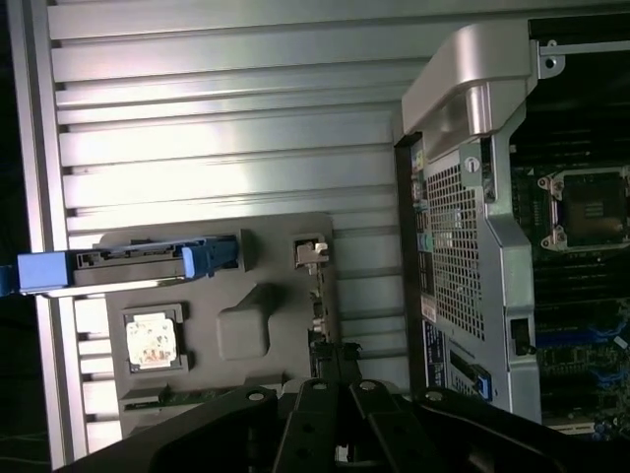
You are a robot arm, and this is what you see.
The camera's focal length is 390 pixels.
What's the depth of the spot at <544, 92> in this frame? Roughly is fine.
303 mm
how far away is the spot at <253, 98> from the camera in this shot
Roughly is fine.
368 mm
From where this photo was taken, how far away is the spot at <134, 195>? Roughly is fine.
370 mm
